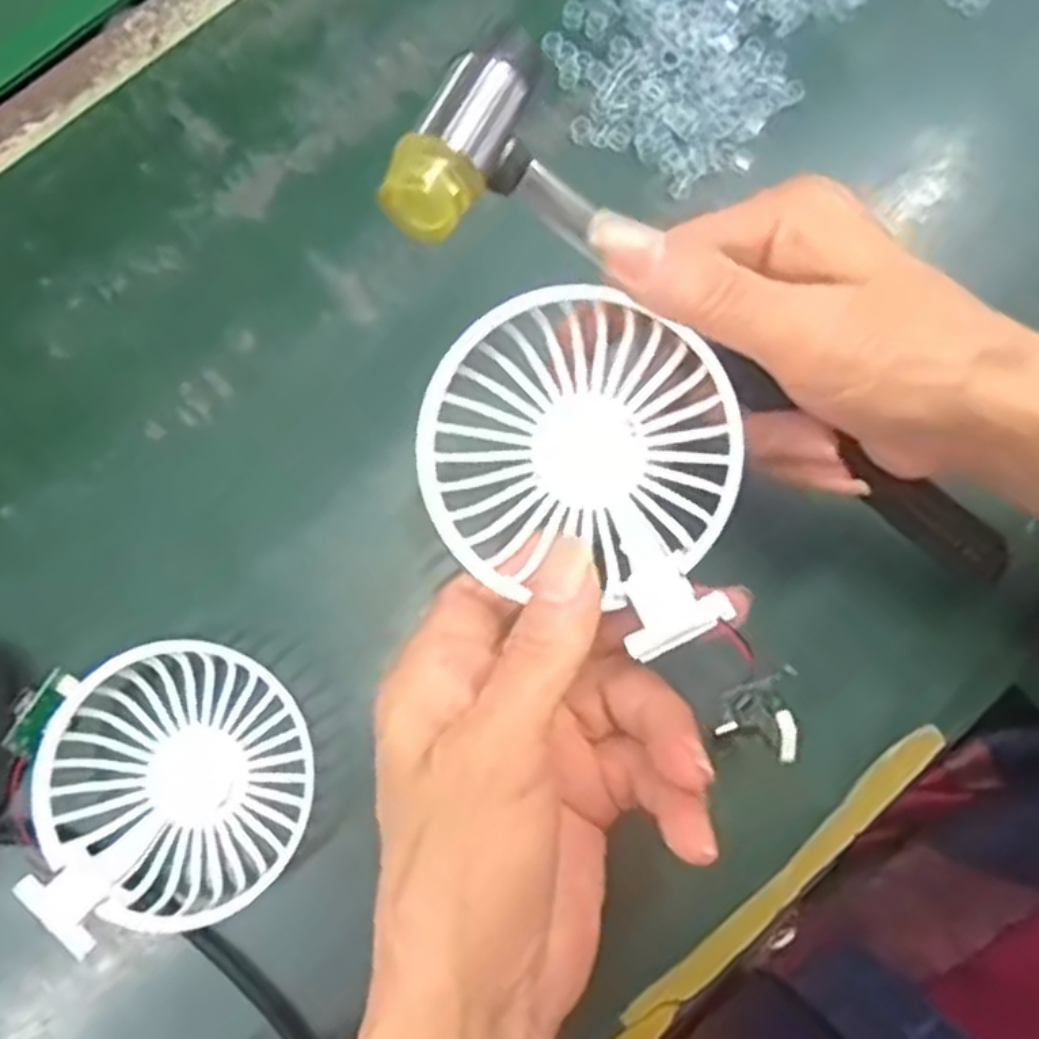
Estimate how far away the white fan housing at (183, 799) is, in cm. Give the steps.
Edge pixels: (165, 640), (165, 935)
Physical size ~ 10.1 cm
Apparent size = 935 - 640 = 295 px
Focal length ~ 950 px
Distance from the camera = focal length * physical size / apparent size = 950 * 10.1 / 295 = 32.5 cm
